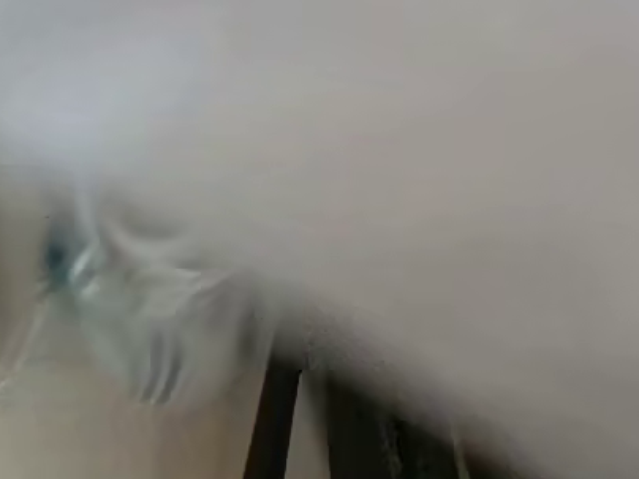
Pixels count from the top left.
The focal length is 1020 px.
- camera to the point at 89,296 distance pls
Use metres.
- approx. 0.657 metres
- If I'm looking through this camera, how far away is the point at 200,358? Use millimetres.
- approx. 694 millimetres
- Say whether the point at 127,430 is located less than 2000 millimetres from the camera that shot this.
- yes
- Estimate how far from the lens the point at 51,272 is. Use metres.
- approx. 0.666 metres
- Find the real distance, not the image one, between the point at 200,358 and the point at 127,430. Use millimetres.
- approx. 80 millimetres
